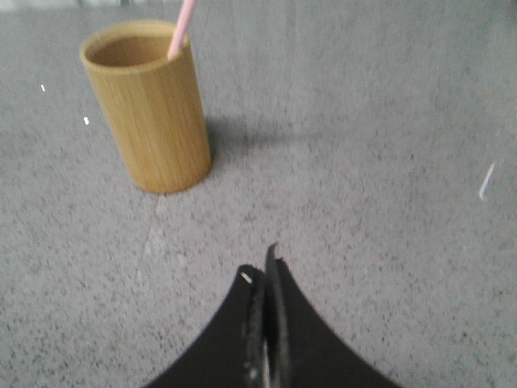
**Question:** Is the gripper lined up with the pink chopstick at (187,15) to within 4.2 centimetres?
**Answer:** No

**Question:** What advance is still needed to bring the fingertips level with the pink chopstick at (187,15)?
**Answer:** Approximately 19.9 centimetres.

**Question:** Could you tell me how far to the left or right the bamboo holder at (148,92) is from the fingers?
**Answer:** Just about 8.2 centimetres left.

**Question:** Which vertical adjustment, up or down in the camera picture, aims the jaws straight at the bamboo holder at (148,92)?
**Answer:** Up, in the camera frame.

